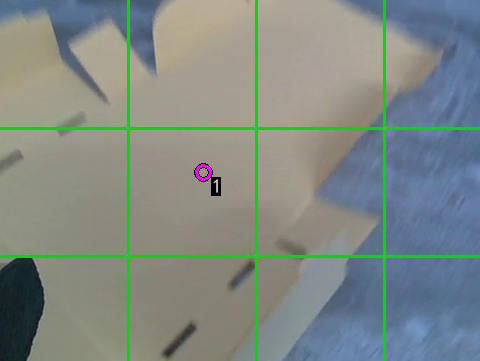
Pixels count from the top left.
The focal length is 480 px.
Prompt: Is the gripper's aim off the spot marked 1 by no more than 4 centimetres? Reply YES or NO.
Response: NO

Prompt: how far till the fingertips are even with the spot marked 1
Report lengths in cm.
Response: 18 centimetres

